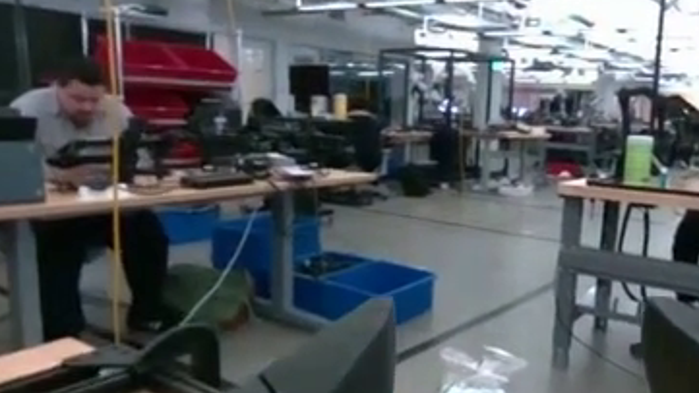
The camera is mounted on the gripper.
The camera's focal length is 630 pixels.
Given the spot at pixel 372,281 and the spot at pixel 60,233, the farther one from the lens is the spot at pixel 372,281.
Given the spot at pixel 560,119 and the spot at pixel 80,287, the farther one from the lens is the spot at pixel 560,119.
Given the spot at pixel 415,84 and the spot at pixel 99,159, the farther one from the lens is the spot at pixel 415,84.
The spot at pixel 188,35 lies at roughly 558 cm from the camera.
The spot at pixel 80,287 lies at a distance from the spot at pixel 188,35 of about 339 cm.
The straight-line distance between the spot at pixel 99,159 and the spot at pixel 560,119 is 441 cm.
